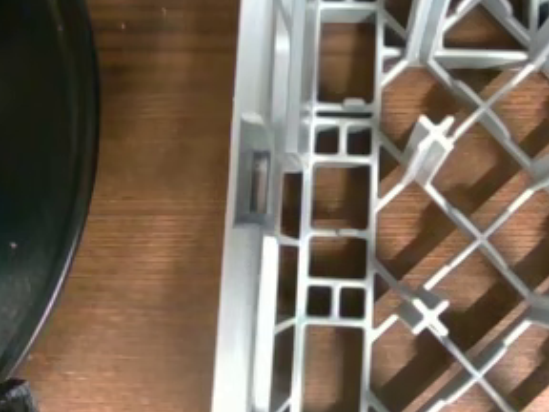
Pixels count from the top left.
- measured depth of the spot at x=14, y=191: 29 centimetres
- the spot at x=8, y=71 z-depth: 30 centimetres
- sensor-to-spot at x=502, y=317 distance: 26 centimetres
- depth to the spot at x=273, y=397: 25 centimetres
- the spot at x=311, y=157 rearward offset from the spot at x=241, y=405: 9 centimetres
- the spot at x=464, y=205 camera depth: 27 centimetres
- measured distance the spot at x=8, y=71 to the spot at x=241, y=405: 21 centimetres
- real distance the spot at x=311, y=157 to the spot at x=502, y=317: 11 centimetres
